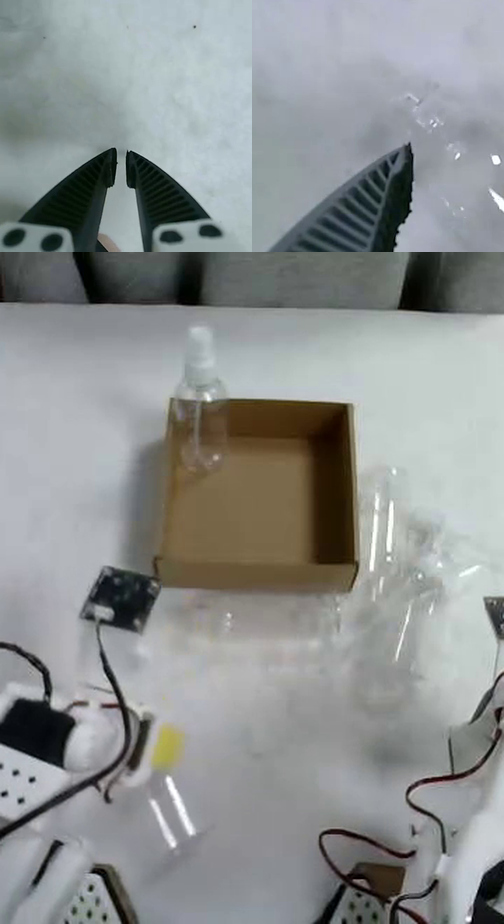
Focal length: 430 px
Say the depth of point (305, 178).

Somewhere near 16.0 centimeters.

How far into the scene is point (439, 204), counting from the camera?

It's 15.5 centimeters away.

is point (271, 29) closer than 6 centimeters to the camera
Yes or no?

No

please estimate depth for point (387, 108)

15.0 centimeters from the camera.

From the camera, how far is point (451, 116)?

It's about 14.7 centimeters away.

